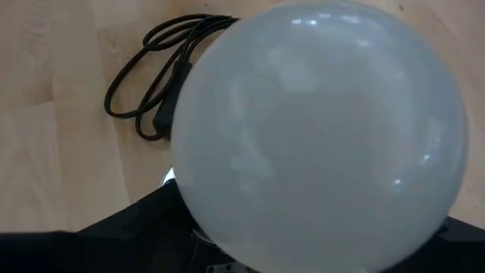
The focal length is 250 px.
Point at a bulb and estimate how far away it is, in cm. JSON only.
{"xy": [318, 136], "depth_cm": 5.6}
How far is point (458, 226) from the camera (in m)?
0.058
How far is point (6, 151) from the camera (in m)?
0.185
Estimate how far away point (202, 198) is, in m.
0.063
